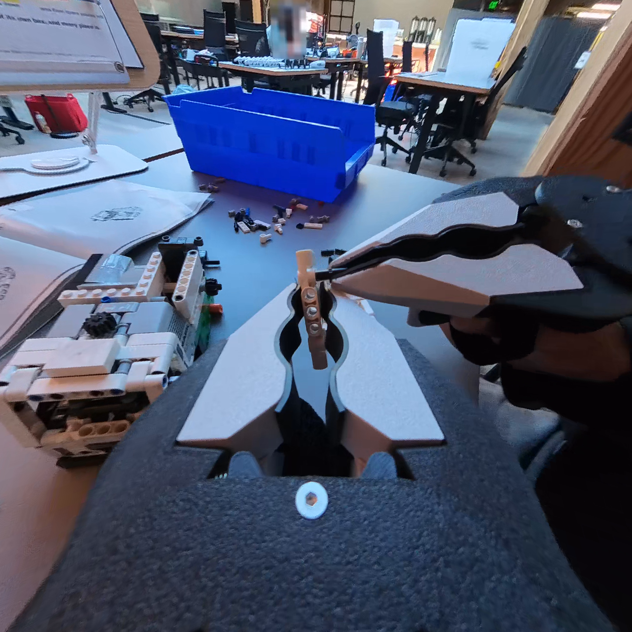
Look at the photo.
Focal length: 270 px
Depth estimate for the small black pin at column 323, row 273, please. Give it in cm. No need to be exact.
~12 cm
In terms of distance to the camera, which is greater: the blue bin at column 273, row 143 or the partly built white truck at column 102, row 335?
The blue bin
How far off is the blue bin at column 273, row 143 from the small black pin at column 323, row 273 in cm? No need to be exact.
~35 cm
am i right that the spot at column 74, row 136 is further from camera than the tan Technic beam at column 313, row 325
Write 1 for yes and 0 for no.
1
